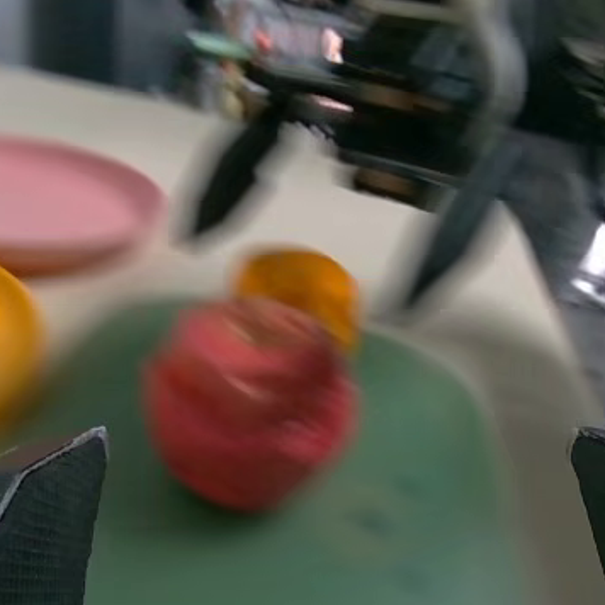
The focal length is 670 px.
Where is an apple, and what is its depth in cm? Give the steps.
Position in the image: (247, 400)
Opposite edges: (172, 473), (319, 326)
Size in pixels = sqrt((319 - 172)**2 + (473 - 326)**2) = 208 px
Real size ~ 7.4 cm
Distance = focal length * real size / size in pixels = 670 * 7.4 / 208 = 23.8 cm
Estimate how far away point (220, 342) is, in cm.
22.7
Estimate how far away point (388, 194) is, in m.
0.27
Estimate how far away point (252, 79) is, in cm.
24.4
